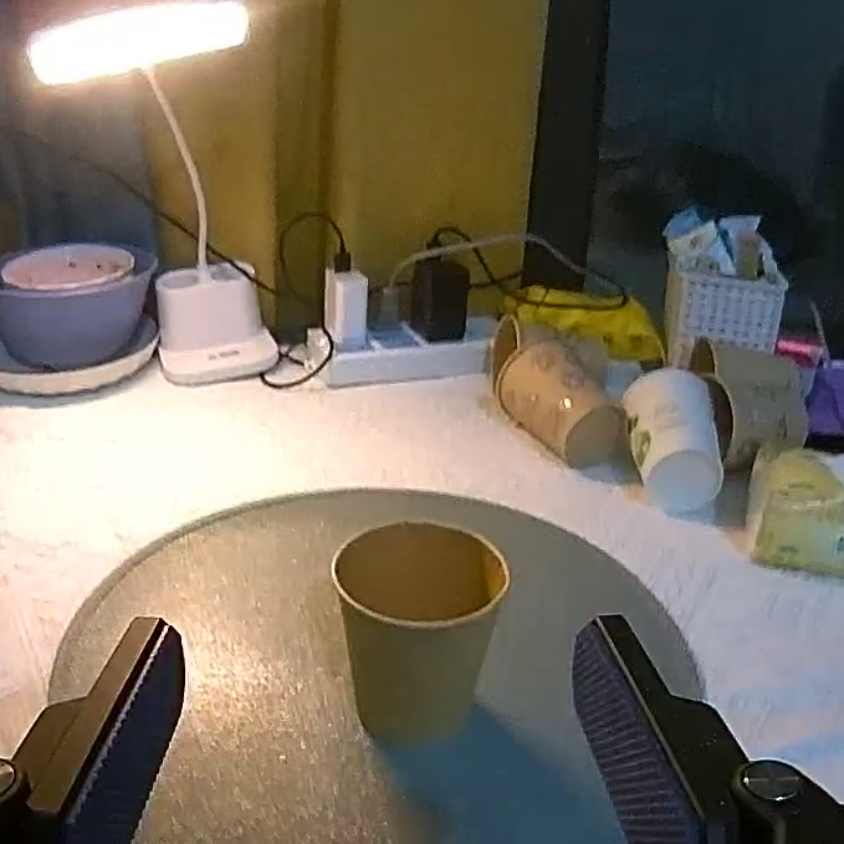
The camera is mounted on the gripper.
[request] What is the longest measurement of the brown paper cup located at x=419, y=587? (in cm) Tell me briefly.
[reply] At full length, the brown paper cup located at x=419, y=587 measures close to 9.2 cm.
